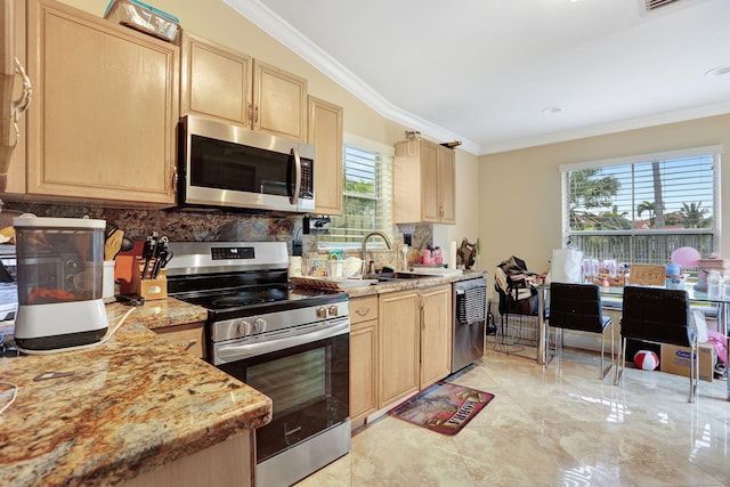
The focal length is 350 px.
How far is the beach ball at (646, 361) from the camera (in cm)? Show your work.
Endpoints: (633, 360), (659, 360)
Real size ≈ 25.0 cm
Size in the image = 659 - 633 = 26 px
Distance from the camera = focal length × real size / size in the image = 350 × 25.0 / 26 = 336.5 cm
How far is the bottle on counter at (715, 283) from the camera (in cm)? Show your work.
Endpoints: (714, 270), (714, 299)
Real size ≈ 25.6 cm
Size in the image = 299 - 270 = 29 px
Distance from the camera = focal length × real size / size in the image = 350 × 25.6 / 29 = 309.0 cm
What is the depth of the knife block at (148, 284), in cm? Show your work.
Endpoints: (144, 260), (144, 301)
Real size ≈ 19.6 cm
Size in the image = 301 - 260 = 41 px
Distance from the camera = focal length × real size / size in the image = 350 × 19.6 / 41 = 167.3 cm
